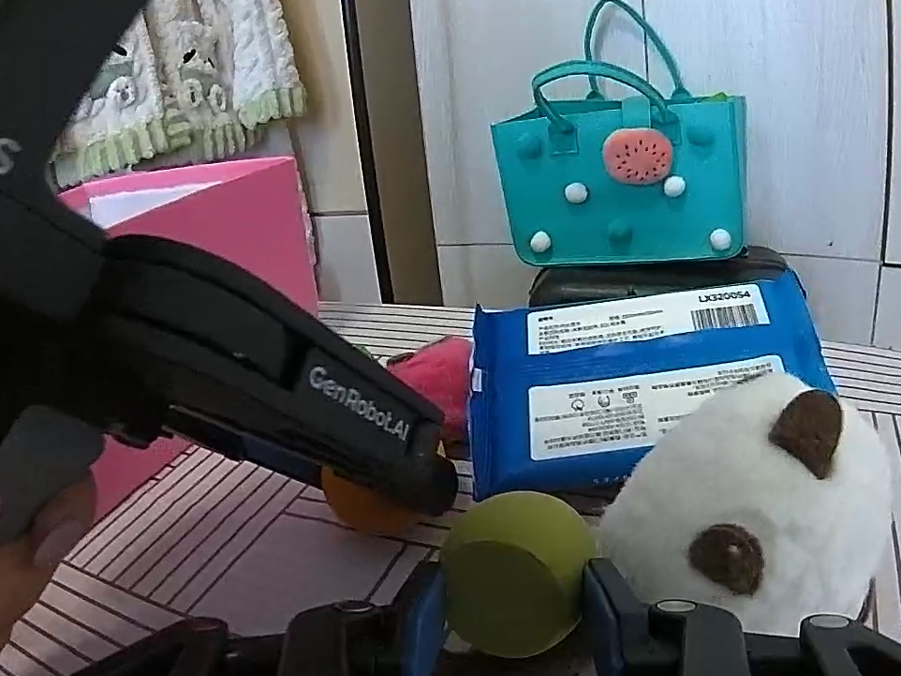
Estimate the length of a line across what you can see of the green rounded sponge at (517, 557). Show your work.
True size ≈ 3.7 cm
Endpoints: (517, 492), (517, 658)
Size in the image = 658 - 492 = 166 px
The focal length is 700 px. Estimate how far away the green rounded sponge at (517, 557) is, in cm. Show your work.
Depth = focal length · true size / size in the image = 700 · 3.7 / 166 = 15.6 cm
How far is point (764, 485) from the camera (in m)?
0.148
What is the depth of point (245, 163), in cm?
35.2
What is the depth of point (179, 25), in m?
0.877
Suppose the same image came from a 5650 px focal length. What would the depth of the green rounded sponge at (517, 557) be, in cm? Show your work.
Depth = focal length · true size / size in the image = 5650 · 3.7 / 166 = 125.9 cm
